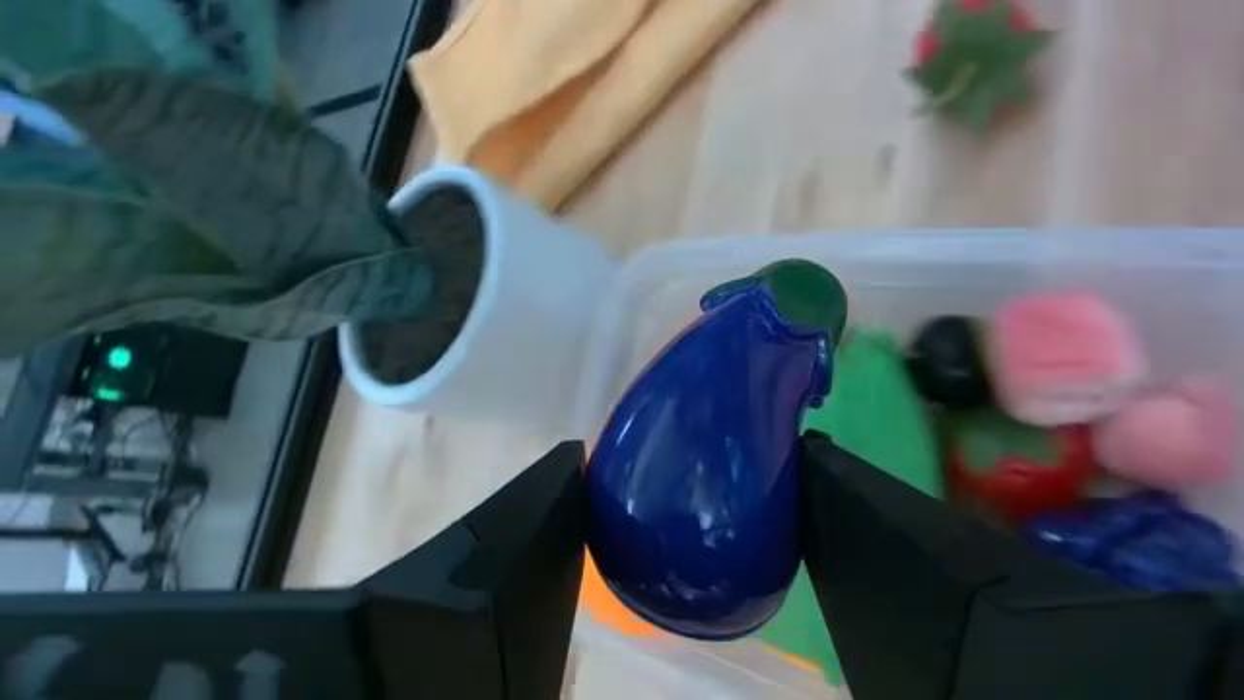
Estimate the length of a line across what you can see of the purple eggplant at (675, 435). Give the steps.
Real size ≈ 3.0 cm
Edge pixels: (606, 422), (793, 457)
Apparent size = √((793 − 606)² + (457 − 422)²) = 190 px
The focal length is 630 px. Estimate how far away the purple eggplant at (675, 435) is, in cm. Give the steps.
Depth = focal length × real size ÷ apparent size = 630 × 3.0 ÷ 190 = 9.9 cm
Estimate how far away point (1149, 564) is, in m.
0.122
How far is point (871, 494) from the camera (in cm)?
8.0
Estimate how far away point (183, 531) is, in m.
2.534
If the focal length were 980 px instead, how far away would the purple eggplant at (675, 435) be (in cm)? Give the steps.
Depth = focal length × real size ÷ apparent size = 980 × 3.0 ÷ 190 = 15.5 cm
